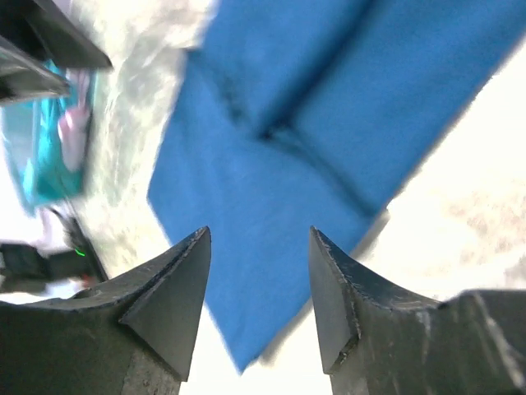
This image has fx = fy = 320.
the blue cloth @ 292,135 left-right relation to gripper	right
